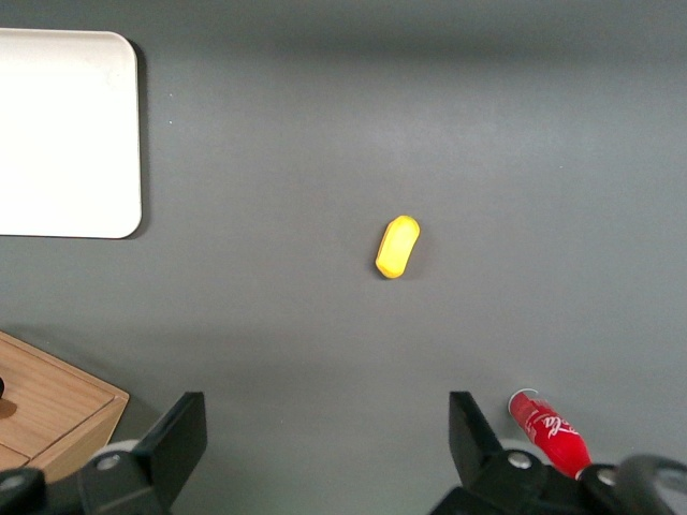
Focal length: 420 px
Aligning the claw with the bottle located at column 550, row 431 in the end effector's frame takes 24.9 centimetres to the right and 19.6 centimetres down.
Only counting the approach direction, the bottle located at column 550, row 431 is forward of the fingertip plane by 31.4 centimetres.
